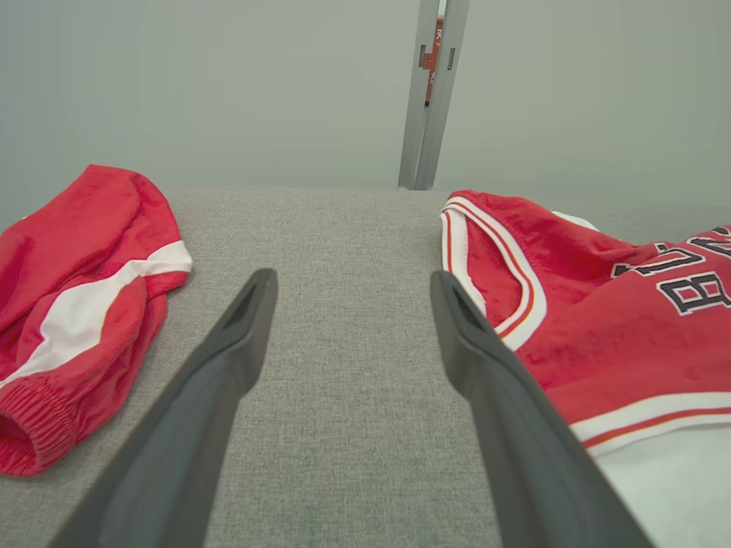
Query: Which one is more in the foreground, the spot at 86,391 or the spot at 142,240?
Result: the spot at 86,391
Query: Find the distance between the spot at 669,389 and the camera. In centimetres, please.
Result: 21.1cm
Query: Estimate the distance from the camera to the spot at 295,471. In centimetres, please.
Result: 17.7cm
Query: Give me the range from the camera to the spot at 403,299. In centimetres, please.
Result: 27.2cm
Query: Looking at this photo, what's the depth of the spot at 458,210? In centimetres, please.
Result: 31.3cm
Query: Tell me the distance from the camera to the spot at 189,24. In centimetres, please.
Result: 56.7cm
